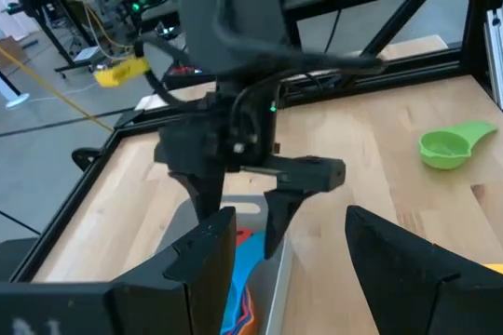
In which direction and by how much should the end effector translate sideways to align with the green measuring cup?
right: 9.2 inches

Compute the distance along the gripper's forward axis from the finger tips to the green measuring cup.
11.5 inches

